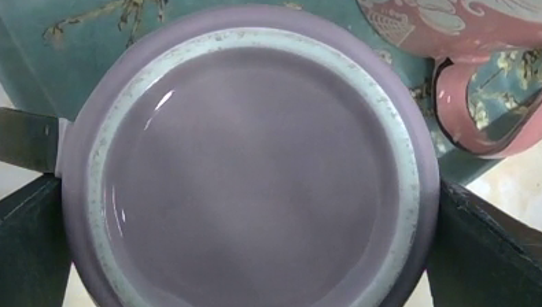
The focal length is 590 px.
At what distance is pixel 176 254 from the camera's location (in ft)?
0.391

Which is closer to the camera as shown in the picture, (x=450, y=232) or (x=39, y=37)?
(x=450, y=232)

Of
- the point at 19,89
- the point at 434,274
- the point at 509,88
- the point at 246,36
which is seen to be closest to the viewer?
the point at 246,36

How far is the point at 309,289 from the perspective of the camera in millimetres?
122

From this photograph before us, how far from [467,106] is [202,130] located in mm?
180

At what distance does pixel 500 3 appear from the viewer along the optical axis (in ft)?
0.633

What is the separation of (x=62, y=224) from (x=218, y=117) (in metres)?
0.043

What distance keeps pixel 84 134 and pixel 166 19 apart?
0.131 meters

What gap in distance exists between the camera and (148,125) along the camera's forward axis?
0.118m

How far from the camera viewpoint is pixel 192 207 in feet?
0.392

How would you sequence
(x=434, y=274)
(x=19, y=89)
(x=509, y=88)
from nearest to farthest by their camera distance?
(x=434, y=274), (x=19, y=89), (x=509, y=88)

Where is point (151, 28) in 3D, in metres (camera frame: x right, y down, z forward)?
(-0.048, -0.051, 0.235)

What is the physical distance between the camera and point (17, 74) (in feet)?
0.713

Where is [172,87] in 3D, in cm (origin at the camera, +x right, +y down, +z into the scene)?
(-2.0, -1.3, 11.7)

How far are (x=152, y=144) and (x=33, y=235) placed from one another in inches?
1.14

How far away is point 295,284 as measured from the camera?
121 mm

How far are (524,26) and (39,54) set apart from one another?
175mm

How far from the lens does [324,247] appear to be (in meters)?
0.122

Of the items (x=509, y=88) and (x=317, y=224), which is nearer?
(x=317, y=224)

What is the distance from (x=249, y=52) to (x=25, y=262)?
58 mm

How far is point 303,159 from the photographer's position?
122mm

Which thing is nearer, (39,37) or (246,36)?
(246,36)

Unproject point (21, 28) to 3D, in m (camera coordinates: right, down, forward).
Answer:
(-0.096, -0.048, 0.220)
